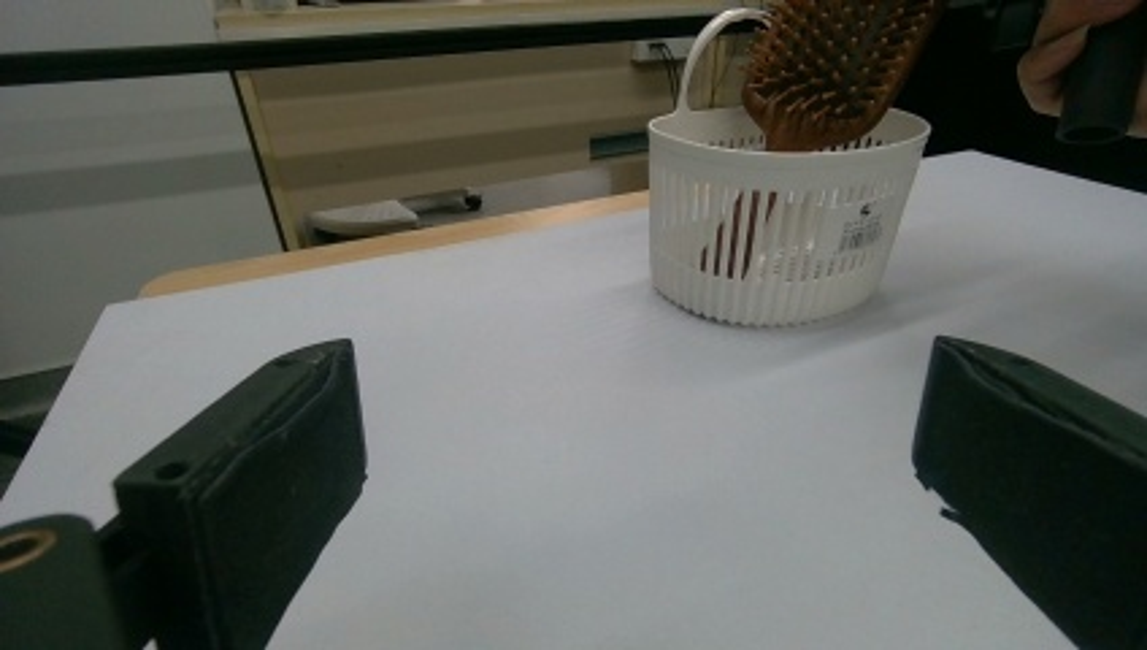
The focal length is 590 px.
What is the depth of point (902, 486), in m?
0.228
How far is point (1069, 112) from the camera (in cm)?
26.6
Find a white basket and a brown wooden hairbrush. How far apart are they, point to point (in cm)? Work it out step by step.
White basket: at (775, 223), depth ≈ 29.4 cm
Brown wooden hairbrush: at (837, 47), depth ≈ 30.2 cm
Offset across the image ≈ 9.9 cm
Depth offset = 30.2 − 29.4 = 0.8 cm
Total distance = √(offset across the image² + depth offset²) = √(9.9² + 0.8²) = 9.9 cm
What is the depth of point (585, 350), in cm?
31.7
